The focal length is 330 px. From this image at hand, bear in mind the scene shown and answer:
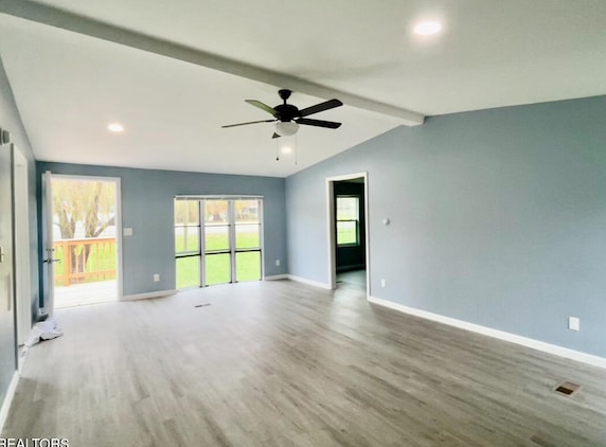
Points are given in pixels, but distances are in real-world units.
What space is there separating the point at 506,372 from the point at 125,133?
518cm

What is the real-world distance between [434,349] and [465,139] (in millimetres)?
2588

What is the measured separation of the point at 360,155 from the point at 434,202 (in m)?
1.67

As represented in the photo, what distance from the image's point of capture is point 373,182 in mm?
5550

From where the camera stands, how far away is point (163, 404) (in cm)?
265

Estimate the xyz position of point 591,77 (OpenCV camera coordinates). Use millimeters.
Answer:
(2448, -1237, 2808)

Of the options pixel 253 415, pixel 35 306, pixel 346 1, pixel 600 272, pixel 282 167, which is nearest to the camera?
pixel 346 1

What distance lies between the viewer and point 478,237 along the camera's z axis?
13.6 ft

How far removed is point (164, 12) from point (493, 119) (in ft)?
12.0

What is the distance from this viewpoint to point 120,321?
4763mm

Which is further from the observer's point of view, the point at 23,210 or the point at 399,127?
the point at 399,127

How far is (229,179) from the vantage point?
23.5 ft

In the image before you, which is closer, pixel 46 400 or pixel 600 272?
pixel 46 400

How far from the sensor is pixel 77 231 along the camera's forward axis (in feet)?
22.2

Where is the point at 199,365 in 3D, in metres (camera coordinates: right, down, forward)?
(-1.02, 1.41, 3.32)

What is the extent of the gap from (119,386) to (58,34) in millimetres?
2795

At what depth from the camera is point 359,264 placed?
29.2ft

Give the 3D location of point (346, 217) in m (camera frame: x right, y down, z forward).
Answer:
(1.14, -0.16, 8.64)

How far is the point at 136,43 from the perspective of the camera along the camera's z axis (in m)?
2.35

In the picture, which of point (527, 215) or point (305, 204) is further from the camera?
point (305, 204)

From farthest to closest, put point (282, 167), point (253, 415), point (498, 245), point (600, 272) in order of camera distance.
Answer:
point (282, 167), point (498, 245), point (600, 272), point (253, 415)

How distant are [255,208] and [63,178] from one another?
3.63 m

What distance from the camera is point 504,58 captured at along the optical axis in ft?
8.38
